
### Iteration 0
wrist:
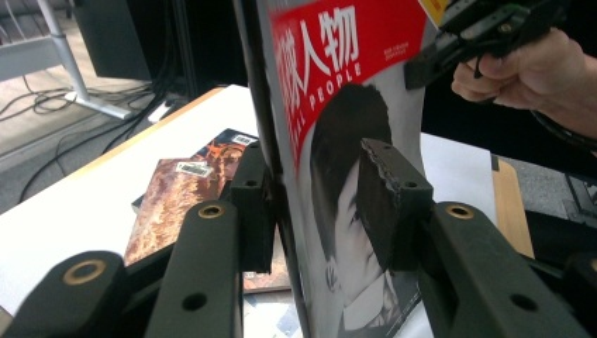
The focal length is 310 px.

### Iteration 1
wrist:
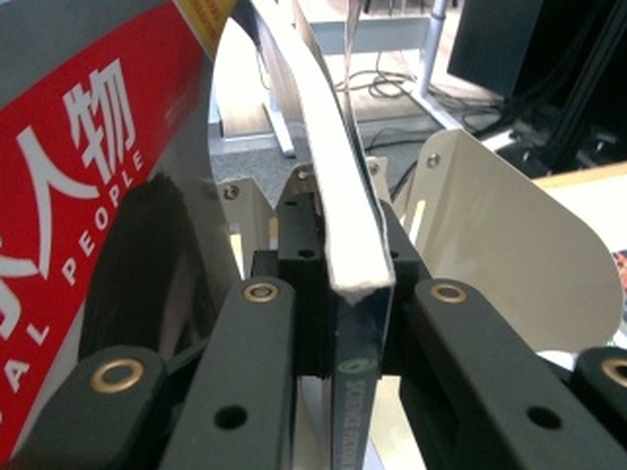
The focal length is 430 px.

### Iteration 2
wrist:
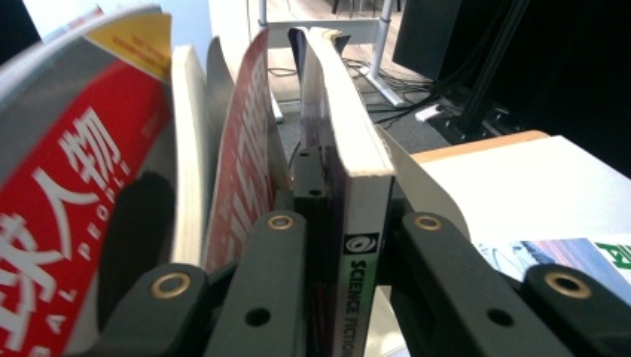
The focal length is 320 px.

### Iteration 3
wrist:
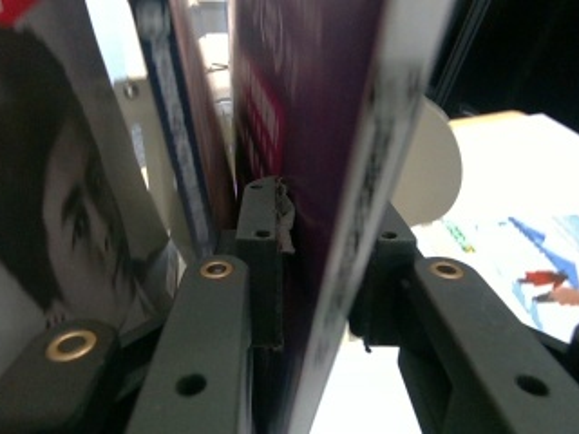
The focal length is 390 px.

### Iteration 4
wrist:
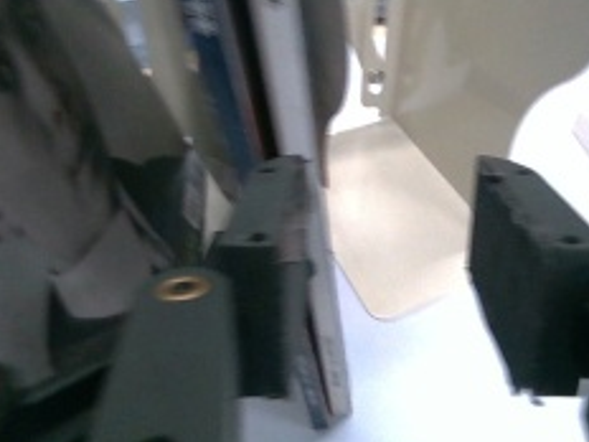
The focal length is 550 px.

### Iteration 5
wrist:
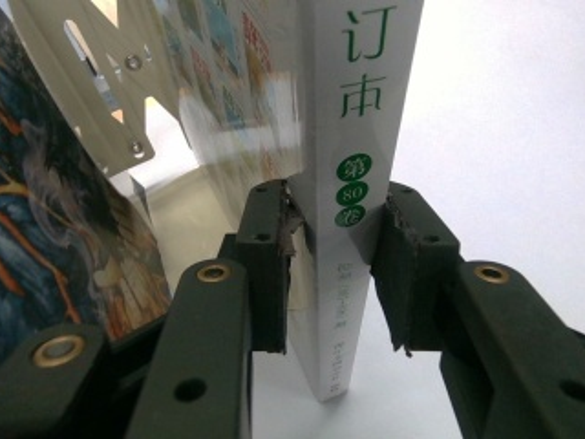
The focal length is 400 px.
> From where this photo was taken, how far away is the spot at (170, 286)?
9.7 inches from the camera.
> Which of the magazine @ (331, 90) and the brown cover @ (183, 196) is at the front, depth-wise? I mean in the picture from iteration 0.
Going with the magazine.
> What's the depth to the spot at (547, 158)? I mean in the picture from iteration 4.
It's 13.0 inches away.
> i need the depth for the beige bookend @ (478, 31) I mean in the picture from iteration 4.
9.8 inches or so.
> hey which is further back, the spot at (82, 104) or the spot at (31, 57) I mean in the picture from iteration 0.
The spot at (82, 104) is the farther one.
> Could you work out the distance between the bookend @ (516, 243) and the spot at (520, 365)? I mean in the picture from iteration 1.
8.0 inches
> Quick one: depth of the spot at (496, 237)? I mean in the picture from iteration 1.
Somewhere near 10.1 inches.
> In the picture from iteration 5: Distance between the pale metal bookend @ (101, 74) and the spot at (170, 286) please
About 5.2 inches apart.
